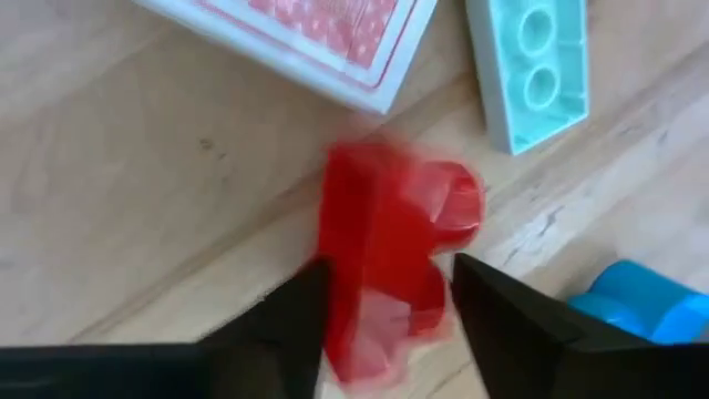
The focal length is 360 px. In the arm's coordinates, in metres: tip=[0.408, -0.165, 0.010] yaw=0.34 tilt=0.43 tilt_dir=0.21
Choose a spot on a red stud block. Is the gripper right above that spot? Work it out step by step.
Red stud block: pixel (381, 232)
Going straight down, the gripper lands at: (390, 265)
Error right in the picture ≈ -0.011 m
Error up in the picture ≈ 0.020 m
Picture right, in the arm's axes = (cos(yaw), sin(yaw)) = (cos(0.34), sin(0.34)) = (0.943, 0.333)
Picture up, in the arm's axes = (-sin(yaw), cos(yaw)) = (-0.333, 0.943)
Move = error right × picture right + error up × picture up = -0.011 × (0.943, 0.333) + 0.020 × (-0.333, 0.943) = (-0.017, 0.015) m
Goal = tip + move = (0.408, -0.165) + (-0.017, 0.015) = (0.391, -0.150) m
Length of the move = √((-0.017)² + 0.015²) = 0.023 m
Lined up (within 0.02 m)? 0.023 ≥ 0.02, so no
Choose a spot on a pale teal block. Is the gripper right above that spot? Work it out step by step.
Pale teal block: pixel (532, 67)
Going straight down, the gripper lands at: (390, 265)
Error right in the picture ≈ 0.044 m
Error up in the picture ≈ 0.055 m
Picture right, in the arm's axes = (cos(yaw), sin(yaw)) = (cos(0.34), sin(0.34)) = (0.943, 0.333)
Picture up, in the arm's axes = (-sin(yaw), cos(yaw)) = (-0.333, 0.943)
Move = error right × picture right + error up × picture up = 0.044 × (0.943, 0.333) + 0.055 × (-0.333, 0.943) = (0.023, 0.067) m
Goal = tip + move = (0.408, -0.165) + (0.023, 0.067) = (0.431, -0.098) m
Length of the move = √(0.023² + 0.067²) = 0.071 m
Lined up (within 0.02 m)? 0.071 ≥ 0.02, so no
